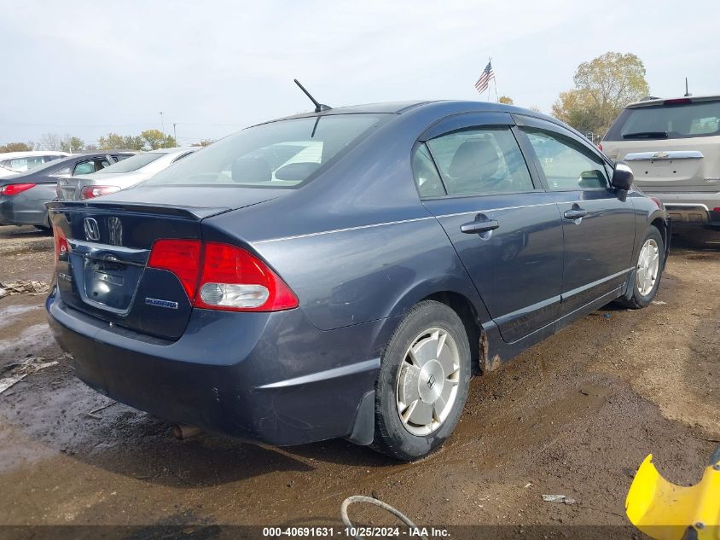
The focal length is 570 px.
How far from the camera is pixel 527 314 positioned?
316 cm

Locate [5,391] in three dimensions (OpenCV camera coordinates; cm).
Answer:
(-220, 75, 354)

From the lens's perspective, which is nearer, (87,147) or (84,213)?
(84,213)

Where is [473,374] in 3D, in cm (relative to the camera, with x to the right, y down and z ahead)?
(61, 56, 304)

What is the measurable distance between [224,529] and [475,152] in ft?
7.18

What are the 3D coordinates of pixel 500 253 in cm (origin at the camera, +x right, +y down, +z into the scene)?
(71, -8, 287)

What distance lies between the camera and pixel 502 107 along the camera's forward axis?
3.39 metres

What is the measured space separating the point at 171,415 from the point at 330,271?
82cm

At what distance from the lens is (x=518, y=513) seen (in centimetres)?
223

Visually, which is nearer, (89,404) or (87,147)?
(89,404)

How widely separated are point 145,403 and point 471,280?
1517 mm

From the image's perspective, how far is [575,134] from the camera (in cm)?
402

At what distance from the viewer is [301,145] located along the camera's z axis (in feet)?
9.13

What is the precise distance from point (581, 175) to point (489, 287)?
1.60 meters

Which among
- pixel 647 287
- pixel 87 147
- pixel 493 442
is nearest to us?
pixel 493 442

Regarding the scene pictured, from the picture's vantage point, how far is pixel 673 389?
129 inches

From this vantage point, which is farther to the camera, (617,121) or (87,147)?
(87,147)

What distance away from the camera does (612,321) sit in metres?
4.58

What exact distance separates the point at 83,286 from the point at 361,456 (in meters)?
1.48

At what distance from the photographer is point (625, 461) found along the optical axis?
8.42ft

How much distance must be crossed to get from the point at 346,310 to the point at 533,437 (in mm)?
1311

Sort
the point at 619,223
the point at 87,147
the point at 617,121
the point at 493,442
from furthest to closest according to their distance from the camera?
the point at 87,147 > the point at 617,121 > the point at 619,223 > the point at 493,442

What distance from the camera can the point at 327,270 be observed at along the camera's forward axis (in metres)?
2.11
